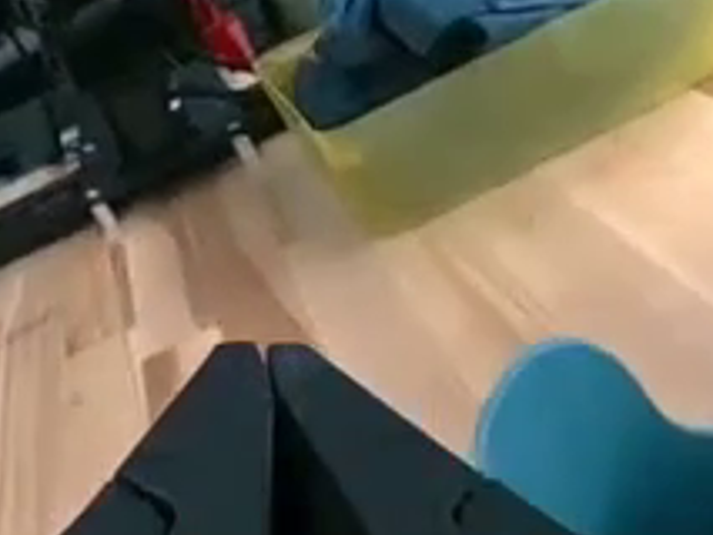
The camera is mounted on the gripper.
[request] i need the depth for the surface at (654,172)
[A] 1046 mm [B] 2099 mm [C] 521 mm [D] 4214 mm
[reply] [C] 521 mm
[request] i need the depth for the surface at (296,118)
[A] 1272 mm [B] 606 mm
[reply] [B] 606 mm
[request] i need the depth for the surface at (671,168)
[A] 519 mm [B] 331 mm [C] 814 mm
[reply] [A] 519 mm
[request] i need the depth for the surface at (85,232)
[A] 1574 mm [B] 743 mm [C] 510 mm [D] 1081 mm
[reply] [B] 743 mm
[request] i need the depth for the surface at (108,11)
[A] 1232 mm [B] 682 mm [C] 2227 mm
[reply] [B] 682 mm
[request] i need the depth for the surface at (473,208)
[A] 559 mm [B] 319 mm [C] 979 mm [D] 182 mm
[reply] [A] 559 mm
